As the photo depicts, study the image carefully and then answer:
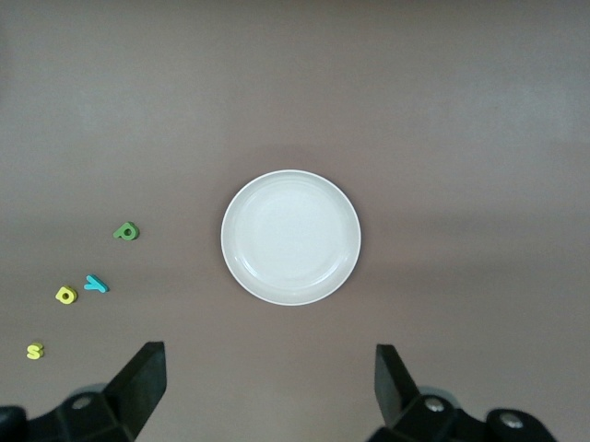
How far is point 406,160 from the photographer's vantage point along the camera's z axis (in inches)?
19.98

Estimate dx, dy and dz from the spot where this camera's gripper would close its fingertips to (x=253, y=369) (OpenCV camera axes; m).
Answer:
(-0.061, 0.178, 0.409)

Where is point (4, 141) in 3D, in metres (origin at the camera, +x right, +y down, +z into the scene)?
(-0.425, -0.118, 0.512)

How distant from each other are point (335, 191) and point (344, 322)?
0.21m

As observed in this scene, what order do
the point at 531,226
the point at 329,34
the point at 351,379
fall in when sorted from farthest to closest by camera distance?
the point at 351,379 → the point at 531,226 → the point at 329,34

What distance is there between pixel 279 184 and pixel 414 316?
289mm

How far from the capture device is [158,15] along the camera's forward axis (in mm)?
478

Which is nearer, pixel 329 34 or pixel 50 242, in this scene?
pixel 329 34

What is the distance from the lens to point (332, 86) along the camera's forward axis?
0.49 metres

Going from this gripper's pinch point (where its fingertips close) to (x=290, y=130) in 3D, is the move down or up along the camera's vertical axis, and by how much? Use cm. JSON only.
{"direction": "up", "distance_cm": 19.0}

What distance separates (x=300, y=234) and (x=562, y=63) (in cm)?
42.9

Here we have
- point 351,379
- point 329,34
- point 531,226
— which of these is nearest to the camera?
point 329,34

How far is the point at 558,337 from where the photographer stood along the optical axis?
551 millimetres

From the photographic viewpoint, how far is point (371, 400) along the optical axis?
1.894 ft

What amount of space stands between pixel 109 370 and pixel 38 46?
1.629 feet

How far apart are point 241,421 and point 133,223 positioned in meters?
0.37

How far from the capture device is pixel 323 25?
47.7 cm

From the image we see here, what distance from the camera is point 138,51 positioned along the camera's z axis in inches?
19.15

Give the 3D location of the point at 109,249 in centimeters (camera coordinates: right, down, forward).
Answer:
(-28.6, 4.1, 54.0)

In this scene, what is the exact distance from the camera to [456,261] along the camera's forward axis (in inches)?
20.97

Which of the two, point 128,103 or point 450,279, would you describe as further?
point 450,279

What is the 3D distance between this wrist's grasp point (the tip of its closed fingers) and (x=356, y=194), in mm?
380

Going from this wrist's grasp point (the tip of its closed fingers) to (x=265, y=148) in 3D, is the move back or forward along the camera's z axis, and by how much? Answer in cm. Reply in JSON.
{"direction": "forward", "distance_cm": 34.4}

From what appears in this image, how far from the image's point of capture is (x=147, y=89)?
49.5cm

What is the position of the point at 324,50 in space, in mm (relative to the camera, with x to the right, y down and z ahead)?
(37, -234, 482)

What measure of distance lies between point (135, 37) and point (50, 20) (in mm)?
118

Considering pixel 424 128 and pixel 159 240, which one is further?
pixel 159 240
